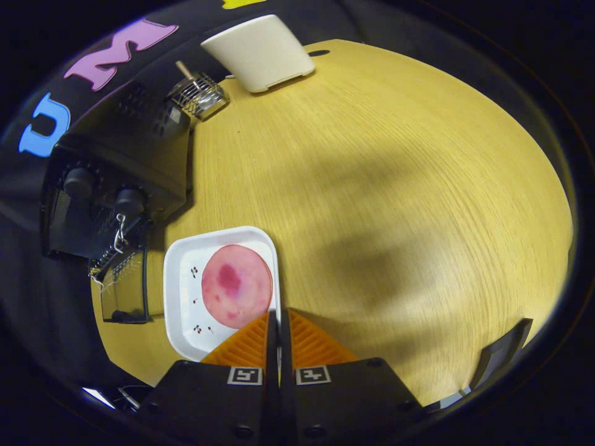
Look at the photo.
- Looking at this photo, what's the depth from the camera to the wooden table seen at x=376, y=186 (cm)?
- 16.1 cm
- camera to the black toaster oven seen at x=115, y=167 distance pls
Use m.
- 0.126 m
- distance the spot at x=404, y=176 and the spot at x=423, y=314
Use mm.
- 129 mm
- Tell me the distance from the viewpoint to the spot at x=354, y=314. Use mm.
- 132 mm
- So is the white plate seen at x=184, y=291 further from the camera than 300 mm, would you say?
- No
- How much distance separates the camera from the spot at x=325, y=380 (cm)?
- 5.4 cm
